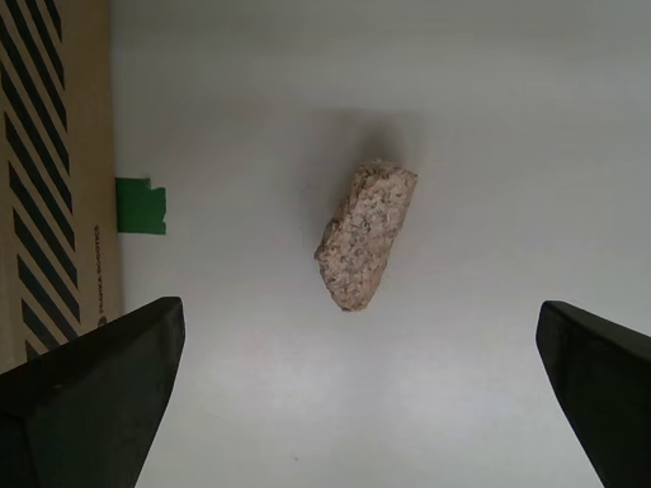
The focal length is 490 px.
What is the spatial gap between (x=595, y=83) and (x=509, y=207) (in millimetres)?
60

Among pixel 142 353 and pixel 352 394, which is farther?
pixel 352 394

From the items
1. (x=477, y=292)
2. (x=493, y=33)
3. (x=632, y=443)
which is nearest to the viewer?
(x=632, y=443)

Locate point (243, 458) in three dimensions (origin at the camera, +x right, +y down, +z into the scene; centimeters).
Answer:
(-4.3, 11.1, 25.6)

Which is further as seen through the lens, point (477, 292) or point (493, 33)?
point (477, 292)

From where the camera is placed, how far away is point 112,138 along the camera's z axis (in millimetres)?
215

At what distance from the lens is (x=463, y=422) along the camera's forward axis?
0.242 m

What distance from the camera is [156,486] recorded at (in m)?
0.265

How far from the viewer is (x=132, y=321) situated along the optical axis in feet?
0.294

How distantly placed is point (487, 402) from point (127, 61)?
0.749 feet

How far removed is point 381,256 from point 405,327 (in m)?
0.045

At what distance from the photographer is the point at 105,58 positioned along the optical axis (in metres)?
0.202

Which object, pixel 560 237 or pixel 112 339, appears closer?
pixel 112 339

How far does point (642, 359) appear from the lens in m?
0.077

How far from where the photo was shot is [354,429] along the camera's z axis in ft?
0.811

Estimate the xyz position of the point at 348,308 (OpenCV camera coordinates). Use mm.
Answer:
(10, 28, 215)

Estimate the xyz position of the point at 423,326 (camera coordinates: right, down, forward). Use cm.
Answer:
(4.5, 3.8, 23.0)

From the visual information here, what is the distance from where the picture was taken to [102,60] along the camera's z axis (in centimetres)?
19.8

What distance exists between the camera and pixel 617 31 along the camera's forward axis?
0.193 m

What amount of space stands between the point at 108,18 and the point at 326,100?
10.0 centimetres

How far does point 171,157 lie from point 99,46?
0.053 m

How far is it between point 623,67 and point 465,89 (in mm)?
63

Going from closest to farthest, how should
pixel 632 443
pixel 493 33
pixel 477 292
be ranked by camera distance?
pixel 632 443 < pixel 493 33 < pixel 477 292
